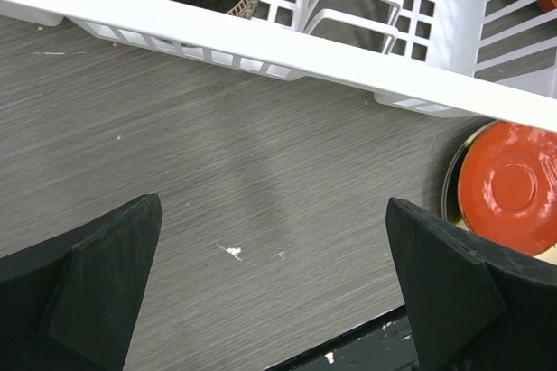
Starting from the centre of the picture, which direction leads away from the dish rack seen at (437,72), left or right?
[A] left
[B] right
[A]
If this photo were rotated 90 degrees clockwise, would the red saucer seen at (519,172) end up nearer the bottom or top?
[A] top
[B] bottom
[B]
